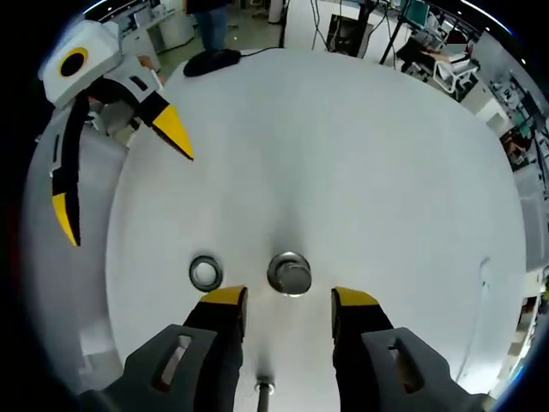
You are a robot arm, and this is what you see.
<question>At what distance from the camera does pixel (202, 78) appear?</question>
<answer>Approximately 9.6 in.</answer>
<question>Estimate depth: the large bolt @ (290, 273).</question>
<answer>Approximately 3.8 in.</answer>
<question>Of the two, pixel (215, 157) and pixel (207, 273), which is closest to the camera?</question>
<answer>Pixel (207, 273).</answer>
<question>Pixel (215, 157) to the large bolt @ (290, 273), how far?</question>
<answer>Approximately 6.2 in.</answer>
